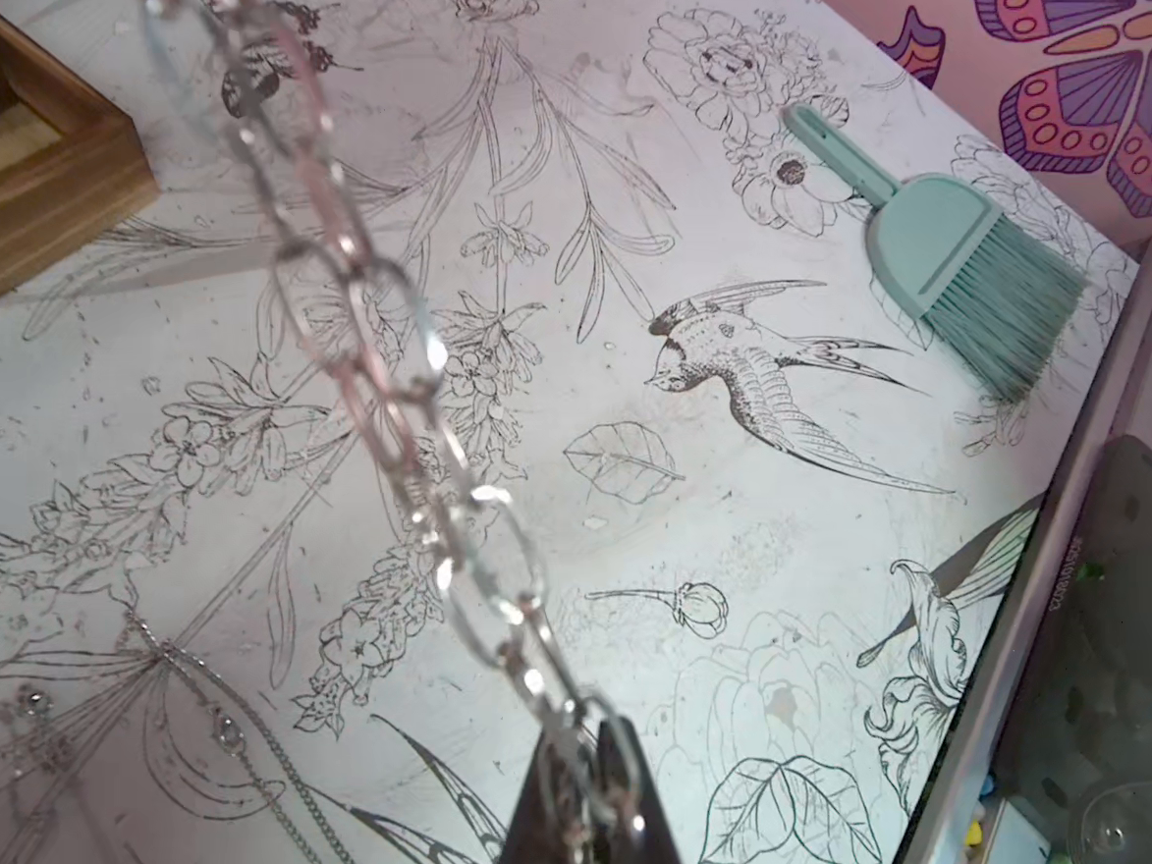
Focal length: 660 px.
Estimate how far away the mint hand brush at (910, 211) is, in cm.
36.3
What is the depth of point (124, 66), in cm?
28.9
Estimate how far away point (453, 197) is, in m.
0.31
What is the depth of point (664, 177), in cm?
35.3
